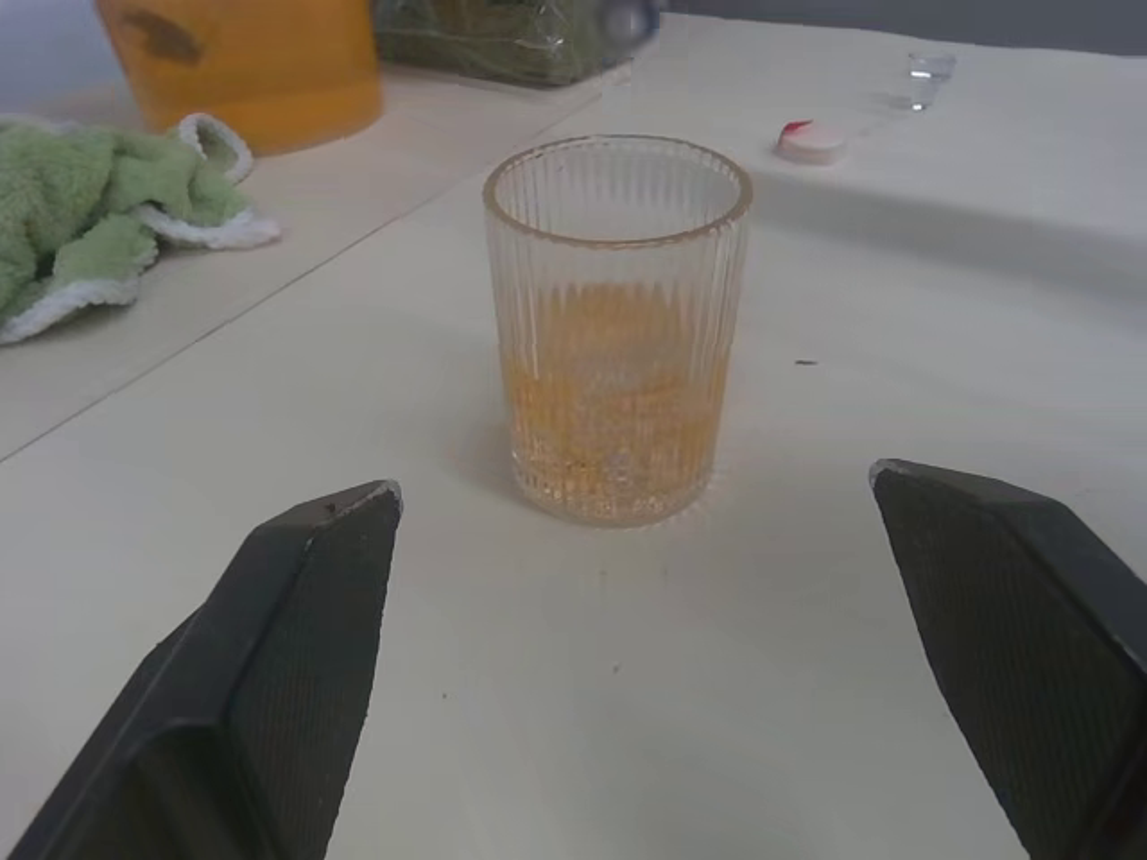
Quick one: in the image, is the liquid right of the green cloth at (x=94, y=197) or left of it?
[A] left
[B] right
[B]

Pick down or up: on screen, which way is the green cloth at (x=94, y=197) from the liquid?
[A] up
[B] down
[A]

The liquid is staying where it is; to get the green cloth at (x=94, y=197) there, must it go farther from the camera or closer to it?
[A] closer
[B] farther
[A]

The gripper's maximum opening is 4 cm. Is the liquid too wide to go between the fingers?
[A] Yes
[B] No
[A]

